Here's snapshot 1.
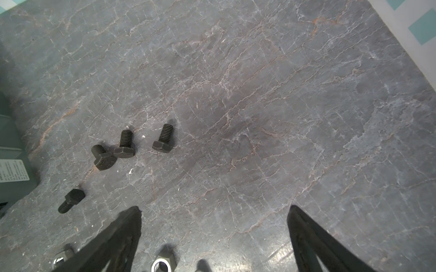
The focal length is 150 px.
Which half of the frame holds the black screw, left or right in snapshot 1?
left
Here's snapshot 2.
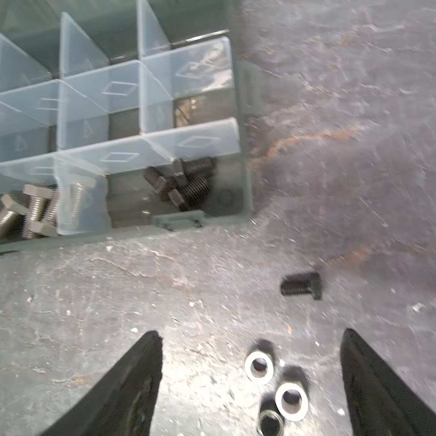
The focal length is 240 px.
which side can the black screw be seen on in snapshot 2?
right
